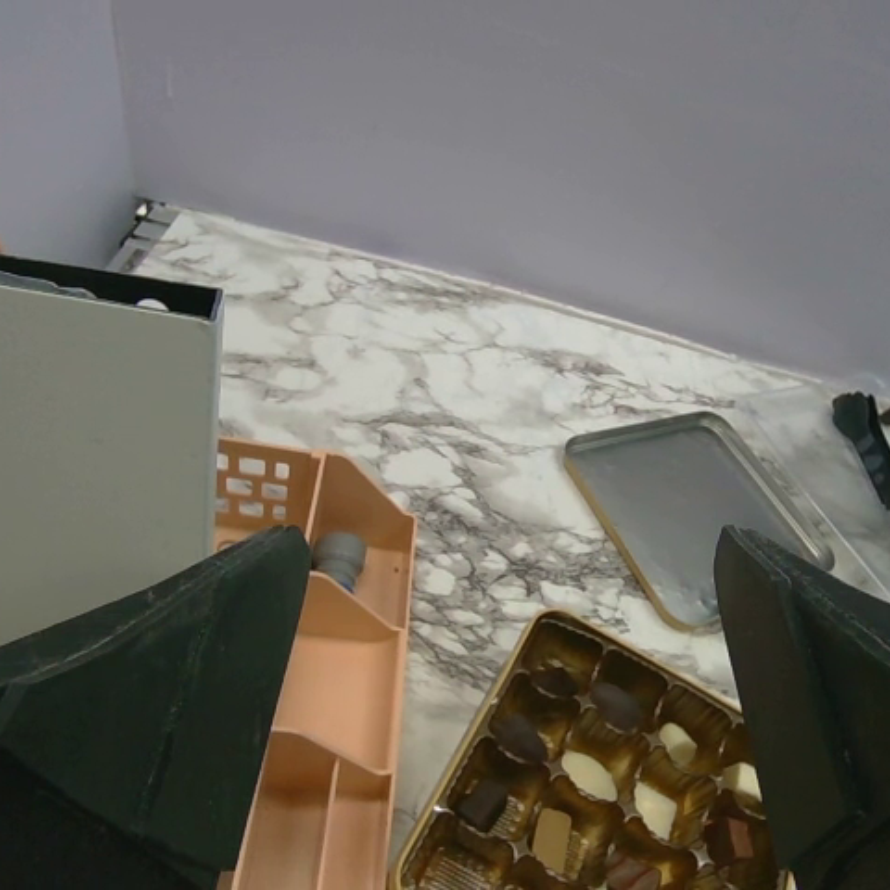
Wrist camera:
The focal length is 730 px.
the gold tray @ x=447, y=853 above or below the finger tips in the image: below
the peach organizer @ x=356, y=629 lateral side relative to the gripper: left
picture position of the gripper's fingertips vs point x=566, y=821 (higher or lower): higher
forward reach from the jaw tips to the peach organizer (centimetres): 10.7
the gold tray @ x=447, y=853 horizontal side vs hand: left
